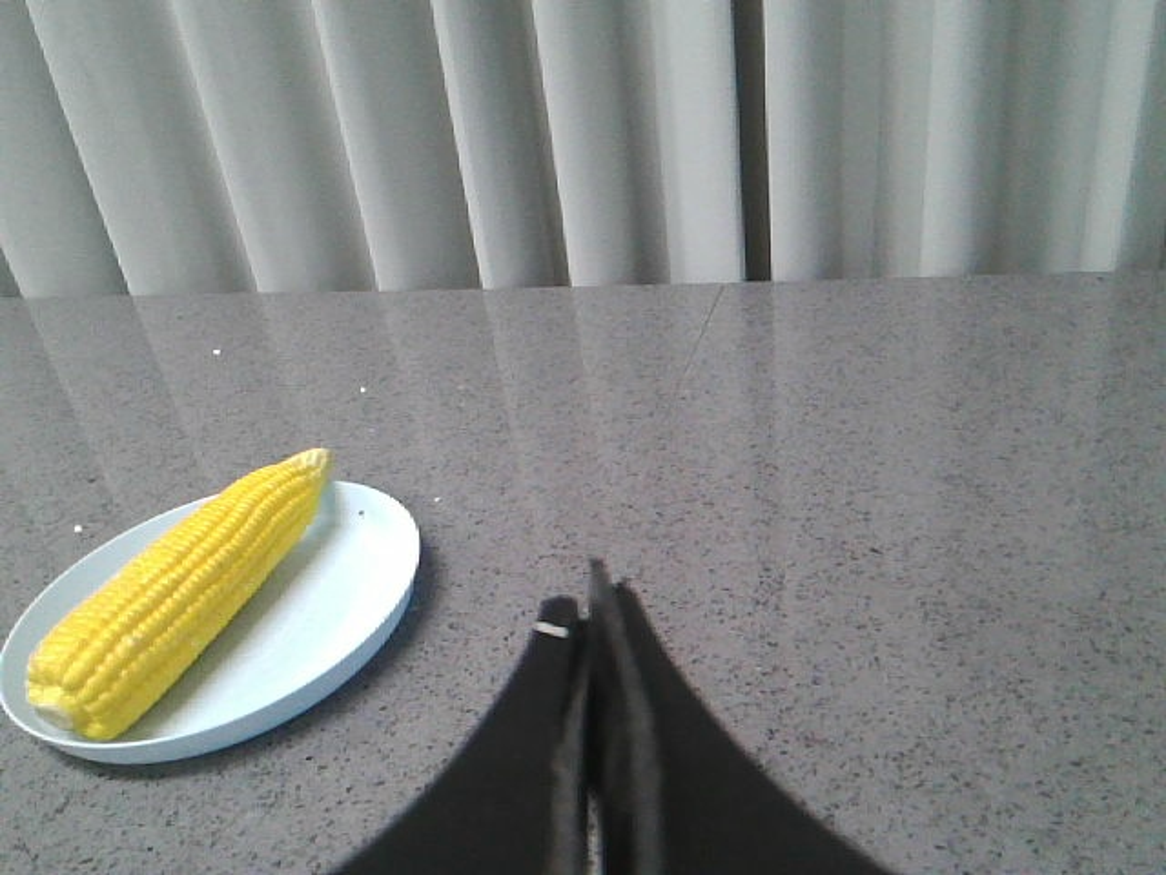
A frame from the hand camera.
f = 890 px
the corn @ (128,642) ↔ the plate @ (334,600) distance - 9.1 centimeters
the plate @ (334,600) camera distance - 42.7 centimeters
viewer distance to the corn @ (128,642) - 36.3 centimeters
